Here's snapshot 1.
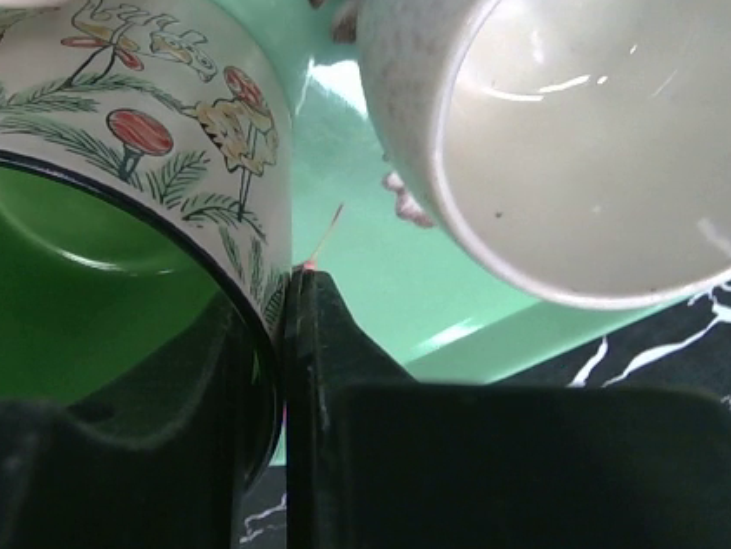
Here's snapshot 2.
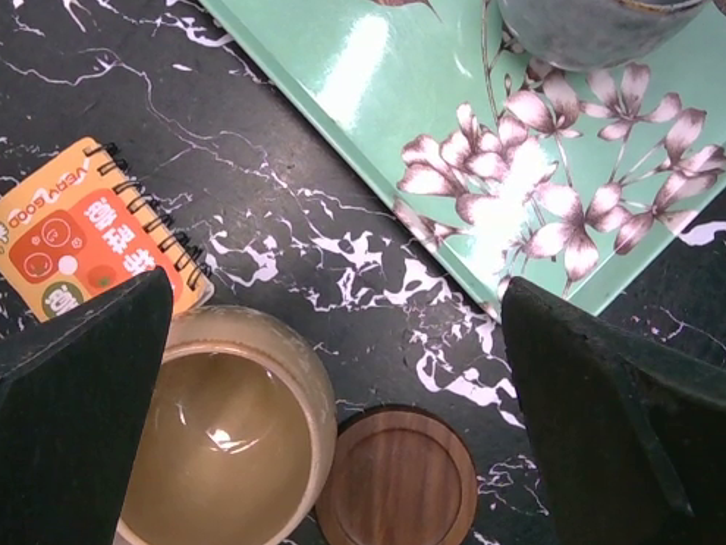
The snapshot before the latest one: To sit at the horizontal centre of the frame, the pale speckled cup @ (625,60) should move left.
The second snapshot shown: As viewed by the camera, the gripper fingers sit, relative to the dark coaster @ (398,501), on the left.
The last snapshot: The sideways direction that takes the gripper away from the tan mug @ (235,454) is right.
